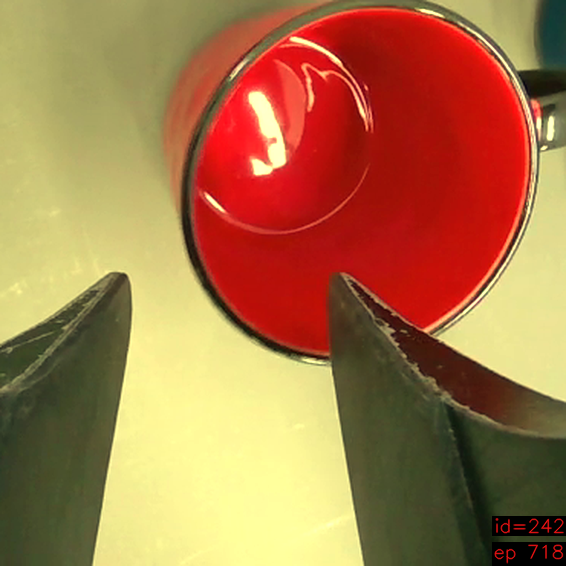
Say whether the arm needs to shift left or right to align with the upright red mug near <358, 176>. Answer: right
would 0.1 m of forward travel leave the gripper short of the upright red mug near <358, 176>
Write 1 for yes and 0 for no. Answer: 0
